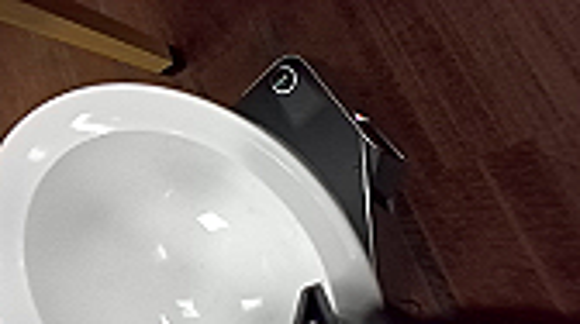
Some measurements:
Q: how far between pixel x=350, y=274 and the white glossy bowl at x=157, y=225
A: 10.9 centimetres
Q: Which of these two is further from the camera: the white glossy bowl at x=157, y=225, pixel x=502, y=191?
A: pixel x=502, y=191
Q: How far is pixel x=81, y=118 from where the picture was taken?
A: 15.8 centimetres
Q: Estimate how far from the lens pixel x=350, y=274 is.
A: 15.2 centimetres
Q: Give the depth of pixel x=523, y=170 relative to the camera.
A: 68.9 centimetres
Q: What's the depth to pixel x=491, y=167?
A: 71.2 centimetres
